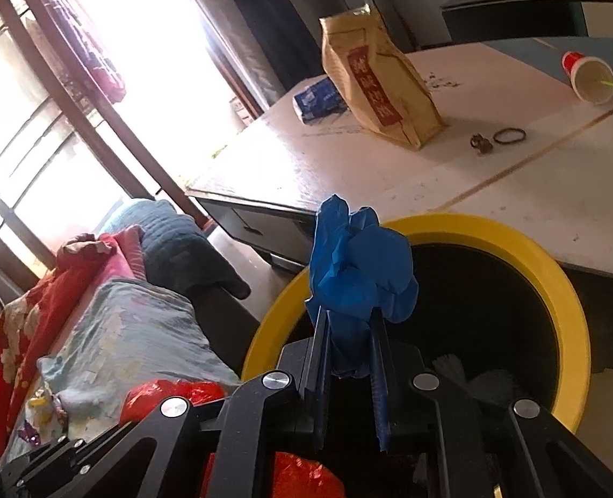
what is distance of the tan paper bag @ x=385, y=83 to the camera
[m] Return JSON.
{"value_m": 0.449}
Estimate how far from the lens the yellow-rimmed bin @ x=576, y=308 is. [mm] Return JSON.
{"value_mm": 150}
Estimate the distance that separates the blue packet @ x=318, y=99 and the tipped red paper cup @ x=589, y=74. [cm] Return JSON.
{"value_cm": 68.6}
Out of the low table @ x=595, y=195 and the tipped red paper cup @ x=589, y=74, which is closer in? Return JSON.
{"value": "low table"}
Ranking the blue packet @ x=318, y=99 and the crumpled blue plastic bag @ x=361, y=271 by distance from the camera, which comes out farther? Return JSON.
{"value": "blue packet"}
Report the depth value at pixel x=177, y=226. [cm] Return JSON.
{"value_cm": 88.7}
